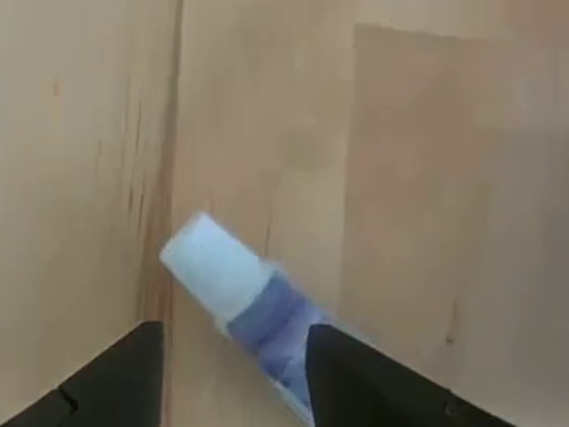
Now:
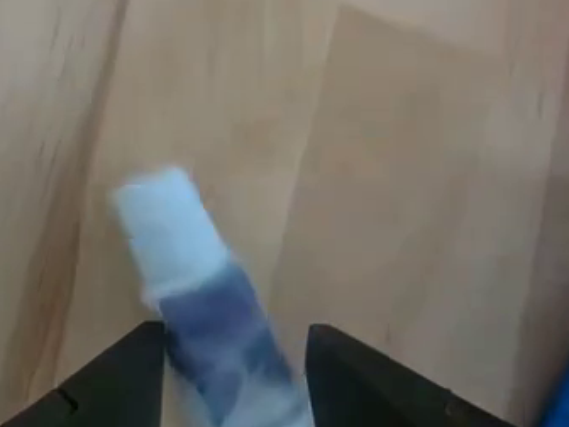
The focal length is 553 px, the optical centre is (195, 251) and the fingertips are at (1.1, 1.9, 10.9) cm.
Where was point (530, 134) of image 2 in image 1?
[549, 101]
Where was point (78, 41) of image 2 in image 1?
[145, 99]
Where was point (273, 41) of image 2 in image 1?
[303, 66]
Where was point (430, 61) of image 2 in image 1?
[443, 57]
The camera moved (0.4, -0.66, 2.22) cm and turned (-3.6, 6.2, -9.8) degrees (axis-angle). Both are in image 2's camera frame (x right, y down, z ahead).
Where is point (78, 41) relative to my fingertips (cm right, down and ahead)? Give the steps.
Same point in image 1: (145, 99)
Lens distortion: small
Corrected for the turn = (145, 99) rotated by (3.6, -6.2, 9.8) degrees = (113, 47)
Parallax in x = 113 − 78 = 35 px
Pixels from centre = 113 − 195 = -82 px
Depth = (focal length × move right − pixels from centre × move ahead) ÷ parallax = (553 × 0.4 − (-82) × 2.22) ÷ 35 = (221.2 − (-182.04)) ÷ 35 = 403.24 ÷ 35 = 11.5 cm
Right of the camera = (x − centre x) × depth ÷ focal length = (78 − 195) × 11.5 ÷ 553 = -2.4 cm
Down from the camera = (y − centre y) × depth ÷ focal length = (41 − 251) × 11.5 ÷ 553 = -4.4 cm
From the fingertips = (right, down, depth) − fingertips = (-2.4, -4.4, 11.5) − (1.1, 1.9, 10.9) = (-3.5, -6.3, 0.6) cm
Between the fingers? no
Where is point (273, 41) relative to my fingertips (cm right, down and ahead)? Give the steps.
Same point in image 1: (303, 66)
Lens distortion: small
Corrected for the turn = (303, 66) rotated by (3.6, -6.2, 9.8) degrees = (277, 47)
Parallax in y = 47 − 41 = 6 px, too small to triangulate
Estimated depth ≈ 12.3 cm
Right of the camera = (x − centre x) × depth ÷ focal length = (273 − 195) × 12.3 ÷ 553 = 1.7 cm
Down from the camera = (y − centre y) × depth ÷ focal length = (41 − 251) × 12.3 ÷ 553 = -4.7 cm
From the fingertips = (right, down, depth) − fingertips = (1.7, -4.7, 12.3) − (1.1, 1.9, 10.9) = (0.6, -6.6, 1.4) cm
Between the fingers? no
